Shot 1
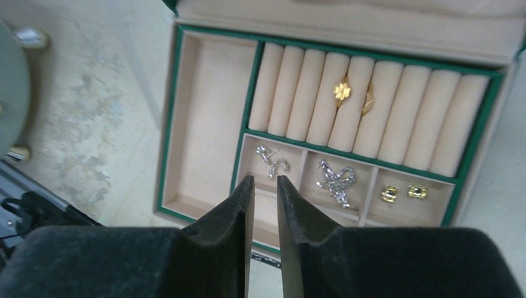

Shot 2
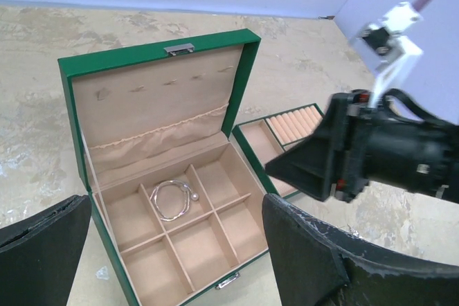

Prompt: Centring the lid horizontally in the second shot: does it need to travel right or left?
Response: right

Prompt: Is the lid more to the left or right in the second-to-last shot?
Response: right

